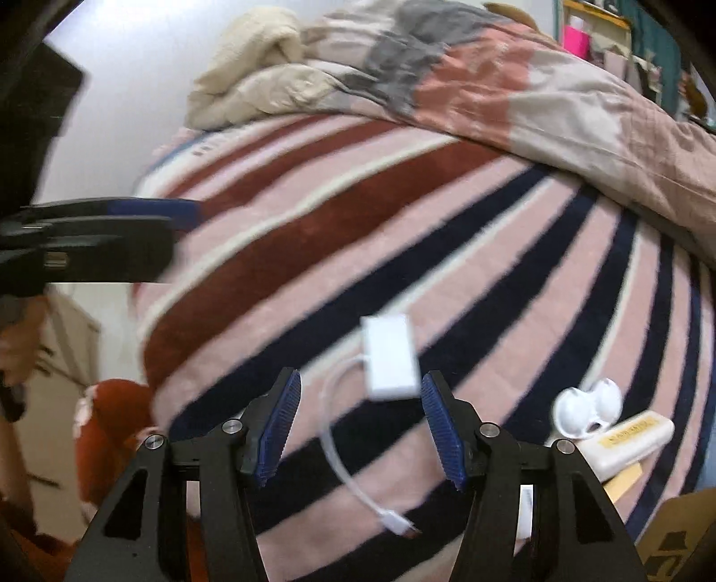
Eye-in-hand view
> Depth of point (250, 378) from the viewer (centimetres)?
Its depth is about 16.8 centimetres.
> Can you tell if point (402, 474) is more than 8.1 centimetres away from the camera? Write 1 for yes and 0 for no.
1
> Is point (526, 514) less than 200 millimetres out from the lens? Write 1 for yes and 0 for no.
1
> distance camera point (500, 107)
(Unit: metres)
0.257 metres from the camera.
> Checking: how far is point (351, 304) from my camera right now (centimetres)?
18.9 centimetres or so.
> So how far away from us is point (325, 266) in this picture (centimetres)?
I'd estimate 21.1 centimetres.
